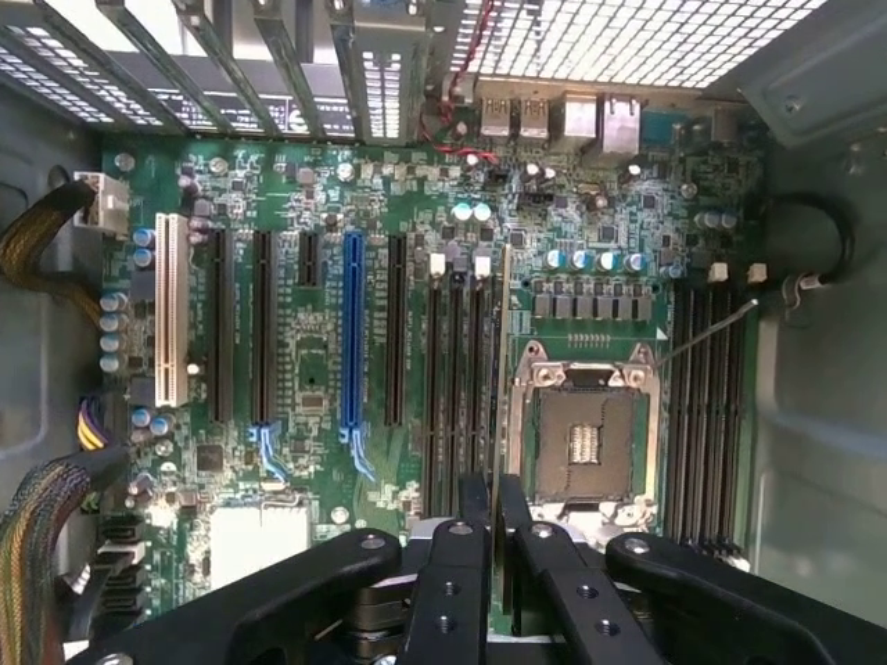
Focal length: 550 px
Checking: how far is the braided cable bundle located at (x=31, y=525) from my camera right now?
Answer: approx. 17.5 cm
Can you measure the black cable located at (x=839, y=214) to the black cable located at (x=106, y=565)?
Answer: approx. 34.8 cm
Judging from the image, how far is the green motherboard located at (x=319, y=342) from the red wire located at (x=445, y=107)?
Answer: approx. 12.1 cm
